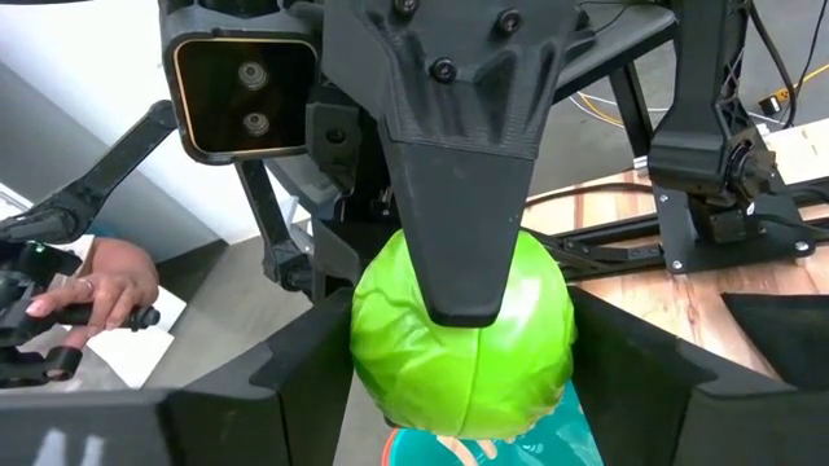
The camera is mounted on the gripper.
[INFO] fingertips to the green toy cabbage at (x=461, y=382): 0.03 m
